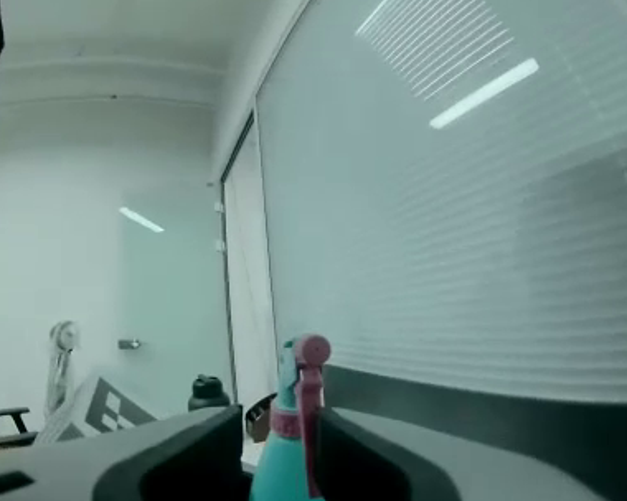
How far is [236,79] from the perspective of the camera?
62.70 inches

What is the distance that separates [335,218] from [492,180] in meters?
0.426

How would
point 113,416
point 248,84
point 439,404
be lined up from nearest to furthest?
point 113,416 < point 439,404 < point 248,84

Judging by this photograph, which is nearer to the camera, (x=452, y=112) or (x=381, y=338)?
(x=452, y=112)

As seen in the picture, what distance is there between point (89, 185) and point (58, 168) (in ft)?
1.193

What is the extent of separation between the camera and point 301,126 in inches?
36.02

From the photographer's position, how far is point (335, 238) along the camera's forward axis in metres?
0.738

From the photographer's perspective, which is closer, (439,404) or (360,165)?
(439,404)

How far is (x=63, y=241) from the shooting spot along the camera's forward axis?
1.357m

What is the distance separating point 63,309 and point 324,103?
2.133 meters

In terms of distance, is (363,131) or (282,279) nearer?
(363,131)

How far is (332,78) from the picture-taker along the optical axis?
75.3 cm

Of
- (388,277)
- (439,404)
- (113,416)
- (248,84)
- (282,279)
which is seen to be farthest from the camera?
(248,84)

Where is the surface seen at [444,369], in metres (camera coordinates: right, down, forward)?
(0.261, 0.222, 0.429)

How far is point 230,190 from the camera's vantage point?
1879 millimetres

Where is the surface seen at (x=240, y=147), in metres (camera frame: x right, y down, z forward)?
(-0.495, -0.736, 1.657)

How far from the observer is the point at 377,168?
1.995 ft

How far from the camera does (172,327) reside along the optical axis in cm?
163.6

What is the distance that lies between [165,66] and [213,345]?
8.574ft

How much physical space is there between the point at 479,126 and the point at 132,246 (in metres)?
2.088

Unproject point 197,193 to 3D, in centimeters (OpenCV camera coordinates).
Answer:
(-96.4, -50.3, 194.9)

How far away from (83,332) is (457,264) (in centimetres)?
221.1

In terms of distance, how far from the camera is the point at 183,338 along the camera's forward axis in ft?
5.427
